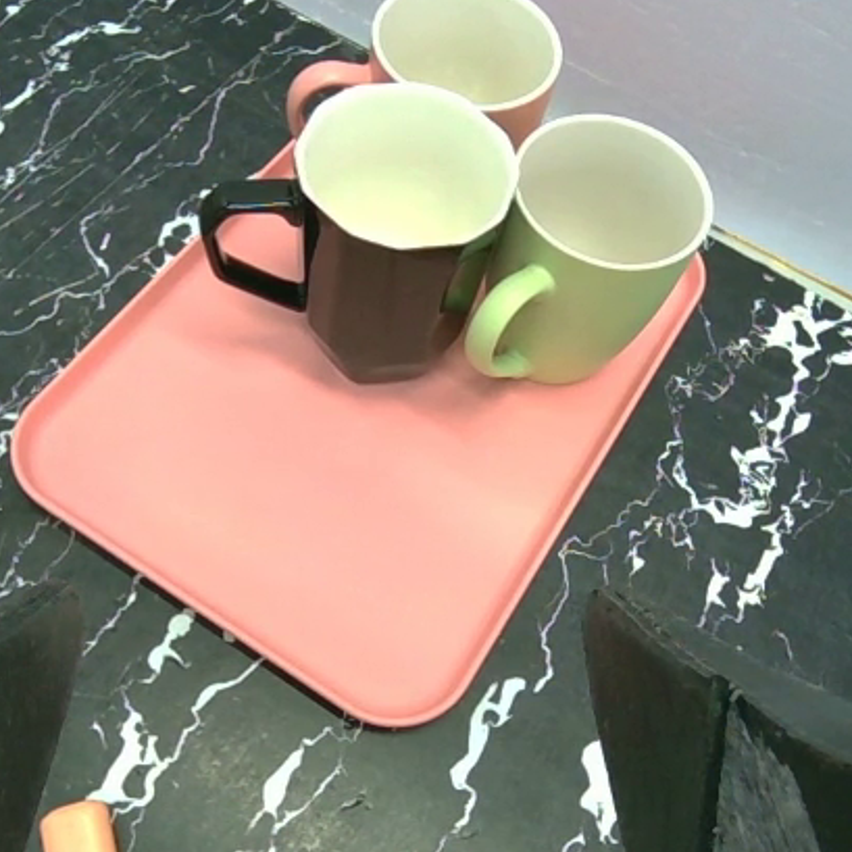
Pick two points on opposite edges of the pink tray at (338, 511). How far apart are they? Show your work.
True size ≈ 22.0 cm
Edges: (163, 270), (568, 513)
Apparent size = √((568 - 163)² + (513 - 270)²) = 472 px
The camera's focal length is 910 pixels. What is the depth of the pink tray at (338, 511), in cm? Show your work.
Distance = focal length × true size / apparent size = 910 × 22.0 / 472 = 42.4 cm
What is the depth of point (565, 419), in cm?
42.6
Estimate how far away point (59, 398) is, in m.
0.40
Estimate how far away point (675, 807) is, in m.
0.11
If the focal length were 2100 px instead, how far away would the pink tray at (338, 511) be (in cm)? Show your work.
Distance = focal length × true size / apparent size = 2100 × 22.0 / 472 = 97.9 cm
